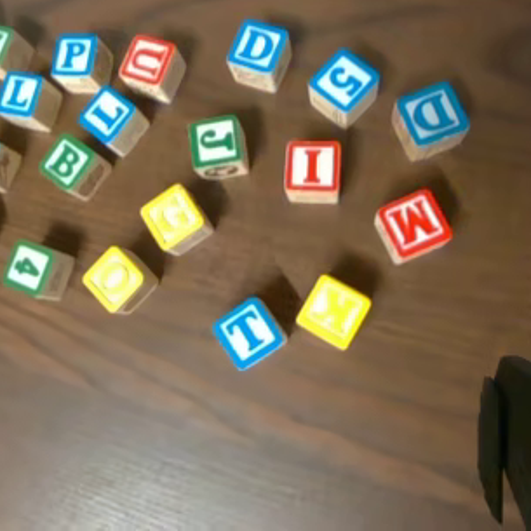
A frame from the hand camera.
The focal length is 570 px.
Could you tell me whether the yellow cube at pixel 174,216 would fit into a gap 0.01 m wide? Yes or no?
No.

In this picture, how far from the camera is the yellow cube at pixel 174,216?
33.7 cm from the camera.

